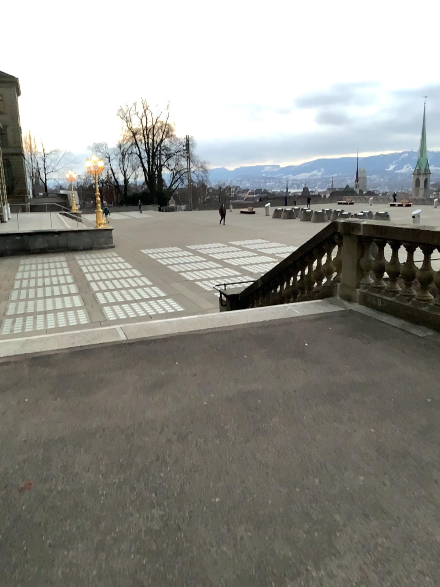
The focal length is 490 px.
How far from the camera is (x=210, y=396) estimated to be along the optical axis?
12.4 ft

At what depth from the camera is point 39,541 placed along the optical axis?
224 cm

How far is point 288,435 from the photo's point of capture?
10.3 ft

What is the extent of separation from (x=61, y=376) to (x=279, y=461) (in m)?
2.26

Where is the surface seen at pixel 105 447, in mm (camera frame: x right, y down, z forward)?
(-717, 1010, 3070)

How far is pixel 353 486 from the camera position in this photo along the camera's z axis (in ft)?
8.46

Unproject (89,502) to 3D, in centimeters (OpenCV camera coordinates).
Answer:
(-67, 111, 252)

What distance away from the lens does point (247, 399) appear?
12.2 feet

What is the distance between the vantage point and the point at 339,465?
2775 mm

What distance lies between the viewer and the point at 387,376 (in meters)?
4.05

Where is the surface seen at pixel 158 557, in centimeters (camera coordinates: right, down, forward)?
(-26, 117, 212)

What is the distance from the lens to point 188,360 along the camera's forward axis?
462 cm

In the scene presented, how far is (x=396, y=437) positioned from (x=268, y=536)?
4.06ft

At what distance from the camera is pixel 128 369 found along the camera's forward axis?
14.5 ft

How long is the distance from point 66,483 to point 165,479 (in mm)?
544

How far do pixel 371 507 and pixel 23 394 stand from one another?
109 inches

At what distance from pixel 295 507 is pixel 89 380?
2.30 metres
